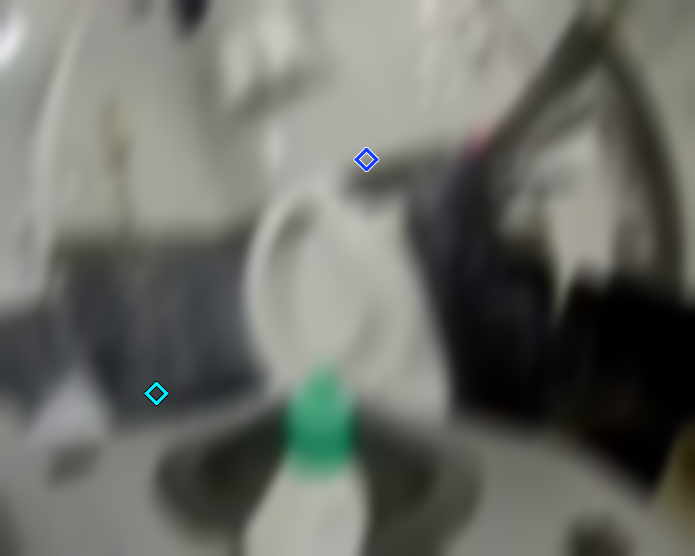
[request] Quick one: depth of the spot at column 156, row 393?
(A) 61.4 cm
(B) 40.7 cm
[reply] B
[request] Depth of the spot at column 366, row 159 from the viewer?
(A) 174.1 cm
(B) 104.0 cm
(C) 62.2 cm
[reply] C
